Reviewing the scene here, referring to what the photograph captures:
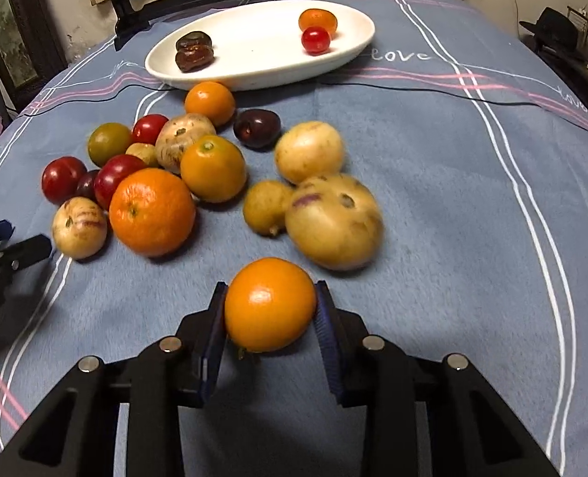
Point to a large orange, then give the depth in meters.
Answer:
(153, 212), 0.122 meters

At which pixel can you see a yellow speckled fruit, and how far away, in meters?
(334, 227), 0.112 meters

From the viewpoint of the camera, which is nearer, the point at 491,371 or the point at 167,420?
the point at 167,420

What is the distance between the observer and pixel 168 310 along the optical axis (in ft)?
0.43

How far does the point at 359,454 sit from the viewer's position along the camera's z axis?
89mm

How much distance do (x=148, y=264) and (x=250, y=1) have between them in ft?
1.95

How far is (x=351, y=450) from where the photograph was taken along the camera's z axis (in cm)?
9.1

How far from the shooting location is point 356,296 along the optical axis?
0.420ft

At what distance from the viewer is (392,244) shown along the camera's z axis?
5.45 inches

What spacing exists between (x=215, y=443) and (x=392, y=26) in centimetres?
44.1

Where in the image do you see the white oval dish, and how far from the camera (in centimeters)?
(259,49), 26.9 centimeters

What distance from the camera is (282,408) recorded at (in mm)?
104

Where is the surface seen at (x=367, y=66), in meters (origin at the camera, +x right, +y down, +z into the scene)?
(0.074, -0.163, 0.232)

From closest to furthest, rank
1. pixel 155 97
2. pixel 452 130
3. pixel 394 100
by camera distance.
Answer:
pixel 452 130
pixel 394 100
pixel 155 97

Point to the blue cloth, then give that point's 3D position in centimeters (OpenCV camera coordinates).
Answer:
(440, 203), at (8.4, -1.9, 14.8)

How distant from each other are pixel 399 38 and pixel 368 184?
248 millimetres

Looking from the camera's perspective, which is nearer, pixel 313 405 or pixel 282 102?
pixel 313 405

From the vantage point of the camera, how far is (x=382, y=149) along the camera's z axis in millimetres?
173

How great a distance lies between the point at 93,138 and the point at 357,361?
22.6cm

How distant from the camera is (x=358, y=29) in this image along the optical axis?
25.0 centimetres

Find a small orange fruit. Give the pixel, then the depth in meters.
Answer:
[270, 303], 0.098 meters

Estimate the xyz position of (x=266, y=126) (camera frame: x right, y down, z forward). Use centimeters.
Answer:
(-1.7, -7.2, 17.2)
